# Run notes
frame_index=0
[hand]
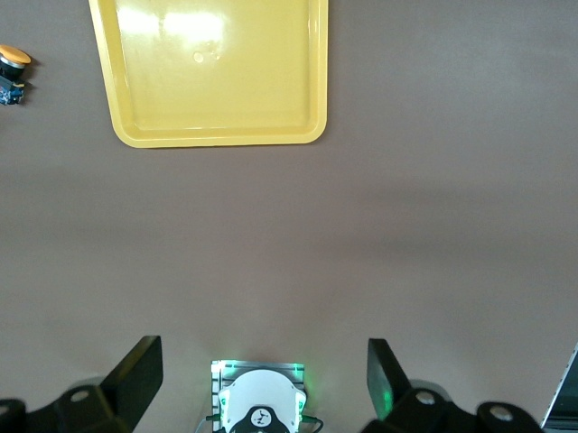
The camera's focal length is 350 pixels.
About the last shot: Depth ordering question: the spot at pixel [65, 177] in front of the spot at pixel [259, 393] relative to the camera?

Yes

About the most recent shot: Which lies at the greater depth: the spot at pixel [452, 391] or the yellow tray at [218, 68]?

The spot at pixel [452, 391] is more distant.

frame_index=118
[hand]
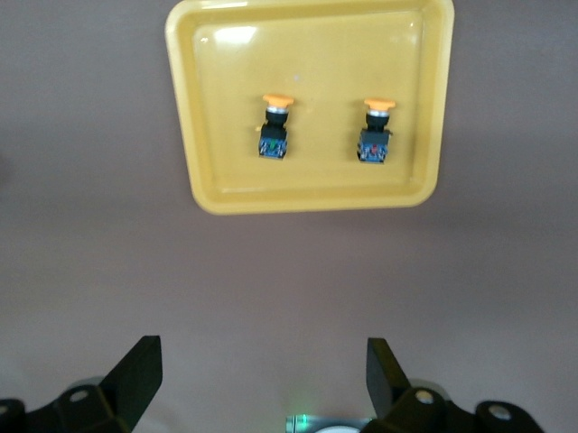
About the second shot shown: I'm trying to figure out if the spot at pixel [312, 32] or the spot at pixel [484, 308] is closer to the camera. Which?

Going with the spot at pixel [312, 32].

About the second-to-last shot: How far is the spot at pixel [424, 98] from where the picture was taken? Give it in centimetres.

Its depth is about 56.2cm.

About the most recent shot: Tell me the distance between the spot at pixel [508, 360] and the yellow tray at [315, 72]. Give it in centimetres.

Roughly 58.7cm in a straight line.

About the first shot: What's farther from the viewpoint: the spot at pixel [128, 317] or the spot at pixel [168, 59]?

Probably the spot at pixel [128, 317].

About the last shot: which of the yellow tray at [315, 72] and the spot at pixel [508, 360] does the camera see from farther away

The spot at pixel [508, 360] is further.

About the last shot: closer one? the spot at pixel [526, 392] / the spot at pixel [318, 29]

Should be the spot at pixel [318, 29].

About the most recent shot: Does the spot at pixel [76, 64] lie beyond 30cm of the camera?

Yes

